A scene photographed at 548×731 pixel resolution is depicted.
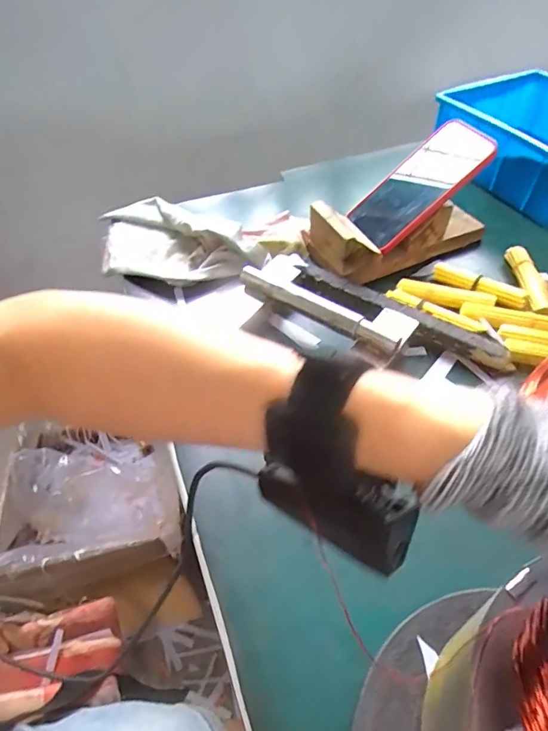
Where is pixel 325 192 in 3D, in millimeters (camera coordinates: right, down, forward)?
(81, -271, 745)

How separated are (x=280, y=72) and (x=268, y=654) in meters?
1.224

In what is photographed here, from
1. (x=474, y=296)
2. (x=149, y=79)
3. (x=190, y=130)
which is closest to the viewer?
(x=474, y=296)

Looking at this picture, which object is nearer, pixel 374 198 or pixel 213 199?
pixel 374 198

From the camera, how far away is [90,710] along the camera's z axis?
1.484ft

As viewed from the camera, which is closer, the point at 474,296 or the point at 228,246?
the point at 474,296

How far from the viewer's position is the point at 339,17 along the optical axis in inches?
45.44

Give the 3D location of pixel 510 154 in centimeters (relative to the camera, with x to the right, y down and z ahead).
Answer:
(30.4, -27.1, 61.2)

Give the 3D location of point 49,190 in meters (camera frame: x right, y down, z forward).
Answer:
(-0.465, -0.364, 0.986)

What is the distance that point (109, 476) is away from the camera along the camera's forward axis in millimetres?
805

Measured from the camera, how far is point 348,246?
0.501m

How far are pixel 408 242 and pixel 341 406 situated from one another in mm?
424

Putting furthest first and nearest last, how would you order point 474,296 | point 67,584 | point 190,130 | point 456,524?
point 190,130 → point 67,584 → point 474,296 → point 456,524

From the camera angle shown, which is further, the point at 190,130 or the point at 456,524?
the point at 190,130

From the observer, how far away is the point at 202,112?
1018 mm

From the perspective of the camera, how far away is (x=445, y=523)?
1.122 feet

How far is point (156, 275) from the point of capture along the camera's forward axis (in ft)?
1.856

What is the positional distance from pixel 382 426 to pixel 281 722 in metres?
0.228

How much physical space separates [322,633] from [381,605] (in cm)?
4.7

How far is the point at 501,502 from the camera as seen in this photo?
0.147 m

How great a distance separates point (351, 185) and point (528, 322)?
15.70 inches

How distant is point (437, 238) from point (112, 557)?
1.949 ft

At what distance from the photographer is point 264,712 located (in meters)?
0.285
